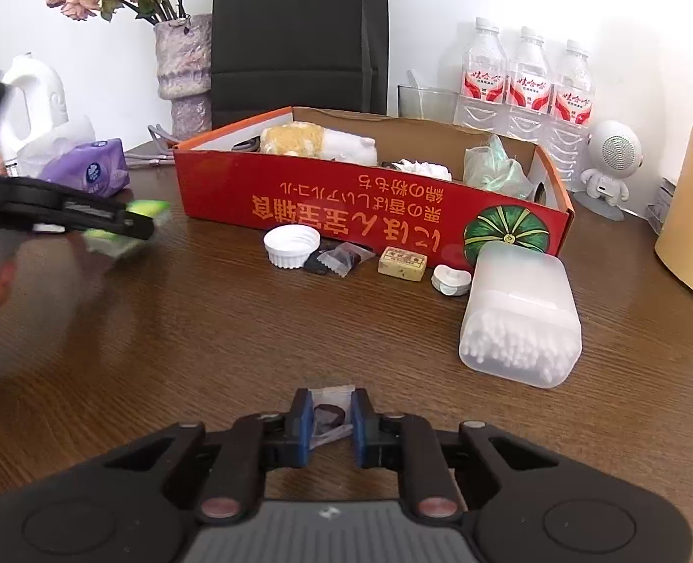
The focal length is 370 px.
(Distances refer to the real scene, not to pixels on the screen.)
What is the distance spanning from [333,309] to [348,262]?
0.042 metres

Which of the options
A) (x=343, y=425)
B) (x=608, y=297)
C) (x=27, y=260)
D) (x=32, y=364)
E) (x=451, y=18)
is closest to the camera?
(x=343, y=425)

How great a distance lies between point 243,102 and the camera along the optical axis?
0.498 metres

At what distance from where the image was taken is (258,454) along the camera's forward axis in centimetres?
7.3

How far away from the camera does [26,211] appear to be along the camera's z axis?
138 mm

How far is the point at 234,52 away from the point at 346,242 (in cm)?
39.5

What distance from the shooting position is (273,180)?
274mm

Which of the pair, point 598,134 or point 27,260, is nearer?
point 27,260

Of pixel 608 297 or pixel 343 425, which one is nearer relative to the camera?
pixel 343 425

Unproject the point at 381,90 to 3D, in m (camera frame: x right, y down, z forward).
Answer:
(0.053, -0.280, 0.492)

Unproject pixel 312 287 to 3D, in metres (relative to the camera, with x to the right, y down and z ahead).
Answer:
(-0.022, 0.004, 0.246)

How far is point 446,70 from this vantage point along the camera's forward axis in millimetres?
467

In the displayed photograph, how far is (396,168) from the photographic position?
0.377 m

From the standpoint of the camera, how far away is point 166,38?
0.462 metres

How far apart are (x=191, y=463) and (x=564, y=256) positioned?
340 millimetres

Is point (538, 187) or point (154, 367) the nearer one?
point (154, 367)

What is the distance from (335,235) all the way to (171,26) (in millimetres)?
496

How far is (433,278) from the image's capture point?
0.818 feet

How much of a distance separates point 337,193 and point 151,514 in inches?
9.42

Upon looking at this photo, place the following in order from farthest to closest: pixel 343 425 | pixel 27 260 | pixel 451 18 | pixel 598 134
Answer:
pixel 451 18 → pixel 598 134 → pixel 27 260 → pixel 343 425

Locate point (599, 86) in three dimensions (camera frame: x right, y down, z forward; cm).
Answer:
(35.7, -28.2, 37.8)

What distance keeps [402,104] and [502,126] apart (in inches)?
5.62

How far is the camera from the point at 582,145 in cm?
40.2
